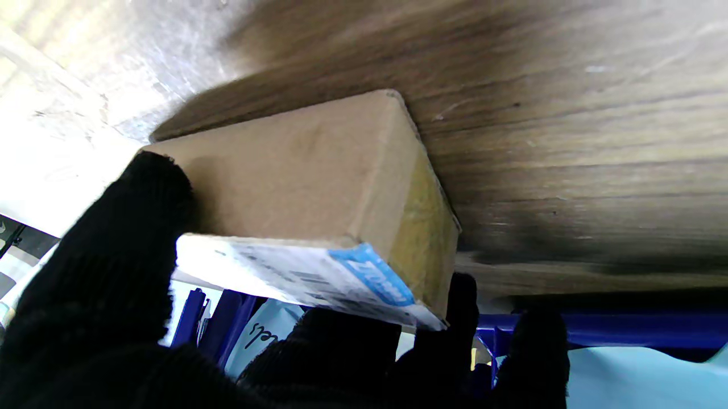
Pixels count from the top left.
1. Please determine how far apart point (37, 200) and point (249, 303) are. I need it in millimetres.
269
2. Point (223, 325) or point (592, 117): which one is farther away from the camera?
point (223, 325)
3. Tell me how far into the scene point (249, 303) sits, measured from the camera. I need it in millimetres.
307
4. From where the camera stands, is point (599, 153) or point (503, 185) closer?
point (599, 153)
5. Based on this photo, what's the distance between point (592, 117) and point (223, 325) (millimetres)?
324
